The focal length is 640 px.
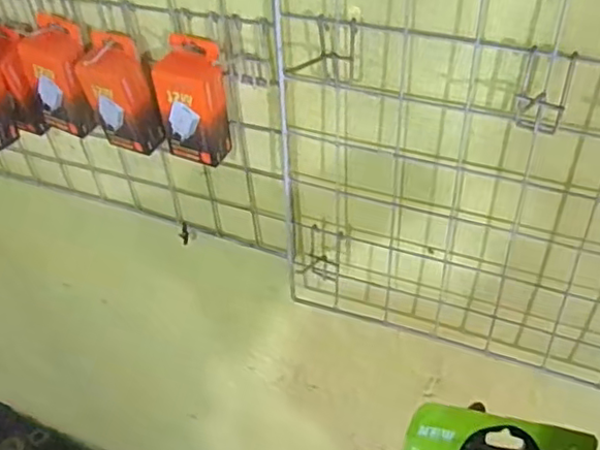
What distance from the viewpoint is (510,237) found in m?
0.618

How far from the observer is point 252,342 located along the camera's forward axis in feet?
3.052

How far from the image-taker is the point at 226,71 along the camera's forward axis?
62.4 centimetres

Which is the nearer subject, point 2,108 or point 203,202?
point 2,108

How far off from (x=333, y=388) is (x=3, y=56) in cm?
59.7

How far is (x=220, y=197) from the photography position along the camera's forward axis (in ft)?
2.473

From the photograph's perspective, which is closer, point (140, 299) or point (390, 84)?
point (390, 84)

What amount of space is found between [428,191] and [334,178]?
99mm

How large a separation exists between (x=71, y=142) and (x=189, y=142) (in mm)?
241

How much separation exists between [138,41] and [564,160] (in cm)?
42.7

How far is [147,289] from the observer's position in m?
1.026

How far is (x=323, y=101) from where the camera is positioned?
610 mm

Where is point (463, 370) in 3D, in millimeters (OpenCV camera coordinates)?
(204, 181, 801)

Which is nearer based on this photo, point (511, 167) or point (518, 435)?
point (518, 435)

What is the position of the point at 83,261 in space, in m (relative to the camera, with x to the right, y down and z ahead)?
(-0.356, 0.060, 1.051)

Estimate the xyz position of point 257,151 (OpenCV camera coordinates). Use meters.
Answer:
(-0.045, -0.079, 0.685)

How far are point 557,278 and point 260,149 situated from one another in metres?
0.327

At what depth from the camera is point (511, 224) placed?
0.608 metres

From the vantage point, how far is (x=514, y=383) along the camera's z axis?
0.784 metres

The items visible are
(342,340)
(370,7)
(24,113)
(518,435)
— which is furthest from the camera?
(342,340)

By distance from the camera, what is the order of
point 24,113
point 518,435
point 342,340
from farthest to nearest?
point 342,340 → point 24,113 → point 518,435

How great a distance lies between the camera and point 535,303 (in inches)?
26.07

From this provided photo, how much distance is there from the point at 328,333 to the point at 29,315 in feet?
2.529
